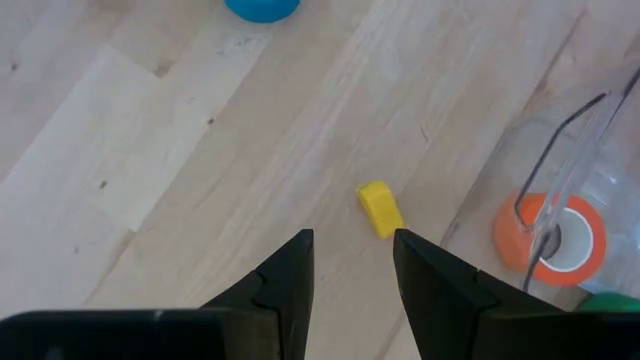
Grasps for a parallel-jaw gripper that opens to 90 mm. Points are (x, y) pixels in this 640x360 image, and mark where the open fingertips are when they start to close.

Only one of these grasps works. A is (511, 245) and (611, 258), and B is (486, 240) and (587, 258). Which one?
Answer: B

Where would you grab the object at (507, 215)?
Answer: [[531, 300], [544, 178]]

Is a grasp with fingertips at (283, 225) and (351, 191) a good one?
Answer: No

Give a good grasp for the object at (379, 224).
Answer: [[351, 222], [402, 196]]

